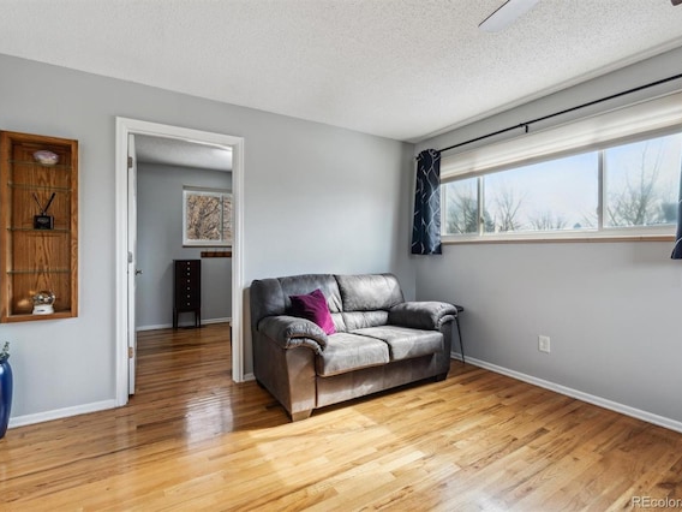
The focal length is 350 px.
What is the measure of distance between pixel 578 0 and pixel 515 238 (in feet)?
6.01

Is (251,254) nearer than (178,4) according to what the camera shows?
No

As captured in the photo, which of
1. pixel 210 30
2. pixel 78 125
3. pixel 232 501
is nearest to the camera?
pixel 232 501

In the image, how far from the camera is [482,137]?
11.5 ft

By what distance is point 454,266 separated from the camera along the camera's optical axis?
12.6 feet

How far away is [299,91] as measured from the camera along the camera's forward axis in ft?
9.36

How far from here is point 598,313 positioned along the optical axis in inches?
107

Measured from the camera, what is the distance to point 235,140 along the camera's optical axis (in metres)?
3.04

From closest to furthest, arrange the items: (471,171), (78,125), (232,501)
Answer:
(232,501)
(78,125)
(471,171)

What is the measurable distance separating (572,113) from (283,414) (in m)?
3.18

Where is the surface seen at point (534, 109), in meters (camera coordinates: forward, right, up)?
(3.12, 1.66, 1.25)

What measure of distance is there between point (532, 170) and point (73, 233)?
146 inches

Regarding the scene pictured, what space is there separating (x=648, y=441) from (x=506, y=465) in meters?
1.00

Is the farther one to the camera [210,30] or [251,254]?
[251,254]

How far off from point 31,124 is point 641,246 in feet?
13.8

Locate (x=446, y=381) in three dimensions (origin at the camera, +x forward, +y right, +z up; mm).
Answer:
(3189, 928, -1117)

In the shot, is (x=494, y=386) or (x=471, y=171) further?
(x=471, y=171)

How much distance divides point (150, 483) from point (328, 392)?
1.19 m

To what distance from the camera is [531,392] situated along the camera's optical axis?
117 inches

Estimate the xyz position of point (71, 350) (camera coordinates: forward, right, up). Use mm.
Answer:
(2392, -1894, -661)

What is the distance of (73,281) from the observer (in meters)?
2.32

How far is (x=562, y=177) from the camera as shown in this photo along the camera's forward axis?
3.02 meters

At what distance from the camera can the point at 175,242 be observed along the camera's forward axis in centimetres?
533
